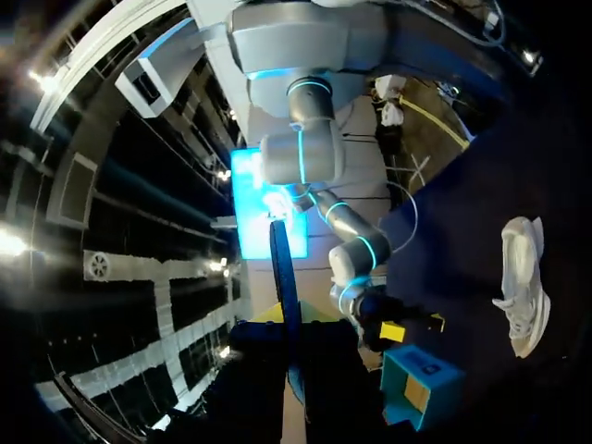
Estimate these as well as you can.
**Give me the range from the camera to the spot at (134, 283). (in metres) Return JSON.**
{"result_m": 2.98}

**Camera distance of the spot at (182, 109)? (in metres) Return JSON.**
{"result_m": 4.02}

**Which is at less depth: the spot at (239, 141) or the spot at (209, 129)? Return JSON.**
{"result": "spot at (209, 129)"}

